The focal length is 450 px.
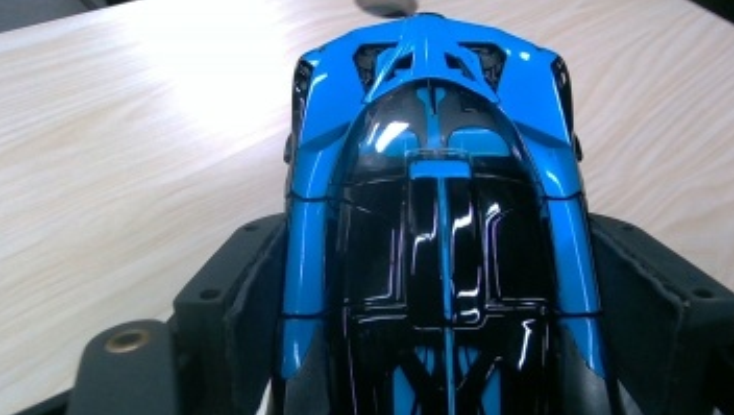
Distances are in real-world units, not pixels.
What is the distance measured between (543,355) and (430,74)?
0.059m

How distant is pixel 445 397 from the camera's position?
0.073 meters

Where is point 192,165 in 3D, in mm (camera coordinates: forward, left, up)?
(243, 91, 22)

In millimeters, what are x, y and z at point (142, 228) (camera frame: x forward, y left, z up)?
(218, 105, -10)

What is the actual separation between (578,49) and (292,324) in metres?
0.337

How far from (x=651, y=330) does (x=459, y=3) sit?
345 millimetres

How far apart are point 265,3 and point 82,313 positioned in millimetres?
244

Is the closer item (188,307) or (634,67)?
(188,307)

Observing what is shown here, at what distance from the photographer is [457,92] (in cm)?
9.1

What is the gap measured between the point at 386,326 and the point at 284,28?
28.9 centimetres

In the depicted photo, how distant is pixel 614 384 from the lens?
2.86 inches

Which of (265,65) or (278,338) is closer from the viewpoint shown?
(278,338)

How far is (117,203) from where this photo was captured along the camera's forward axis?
8.88 inches

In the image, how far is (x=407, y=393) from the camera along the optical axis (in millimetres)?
74

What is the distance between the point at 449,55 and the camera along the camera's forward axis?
0.098 meters

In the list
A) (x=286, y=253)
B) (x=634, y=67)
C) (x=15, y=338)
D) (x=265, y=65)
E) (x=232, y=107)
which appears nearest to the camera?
(x=286, y=253)

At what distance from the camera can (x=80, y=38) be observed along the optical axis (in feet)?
0.968

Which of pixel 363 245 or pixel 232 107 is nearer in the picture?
pixel 363 245

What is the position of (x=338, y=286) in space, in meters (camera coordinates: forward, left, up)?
(0.082, 0.005, -0.014)

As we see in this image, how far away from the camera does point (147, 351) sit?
0.204ft

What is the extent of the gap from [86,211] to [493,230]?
8.29 inches

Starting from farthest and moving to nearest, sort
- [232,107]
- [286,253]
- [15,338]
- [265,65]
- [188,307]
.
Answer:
[265,65] > [232,107] > [15,338] > [286,253] > [188,307]

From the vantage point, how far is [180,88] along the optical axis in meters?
0.276
